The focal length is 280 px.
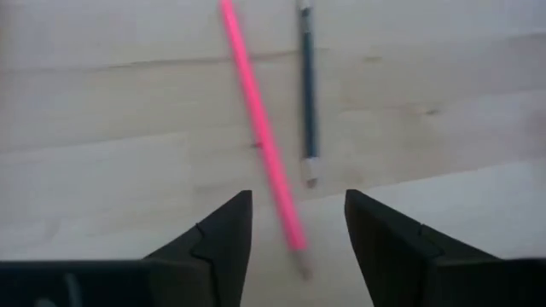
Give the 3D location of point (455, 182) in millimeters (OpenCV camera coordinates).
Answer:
(109, 16, 166)

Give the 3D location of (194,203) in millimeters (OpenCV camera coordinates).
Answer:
(-41, 24, 139)

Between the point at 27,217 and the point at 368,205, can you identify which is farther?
the point at 27,217

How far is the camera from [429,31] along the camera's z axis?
0.211 metres

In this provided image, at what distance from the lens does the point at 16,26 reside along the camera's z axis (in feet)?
0.530

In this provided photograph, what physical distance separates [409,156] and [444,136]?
0.032 m

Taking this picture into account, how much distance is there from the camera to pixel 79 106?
149 millimetres

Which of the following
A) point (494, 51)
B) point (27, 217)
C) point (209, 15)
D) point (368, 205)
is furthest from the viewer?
point (494, 51)

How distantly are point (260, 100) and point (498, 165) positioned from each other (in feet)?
0.515

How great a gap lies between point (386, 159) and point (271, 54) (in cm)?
9.9

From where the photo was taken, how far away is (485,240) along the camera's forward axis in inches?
6.09

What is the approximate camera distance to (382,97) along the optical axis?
18.1cm

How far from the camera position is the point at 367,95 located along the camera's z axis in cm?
18.0

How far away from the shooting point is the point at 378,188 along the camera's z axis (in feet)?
0.514

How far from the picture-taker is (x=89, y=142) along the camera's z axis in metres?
0.143

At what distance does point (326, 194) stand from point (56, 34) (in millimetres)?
185

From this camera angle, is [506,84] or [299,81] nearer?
[299,81]
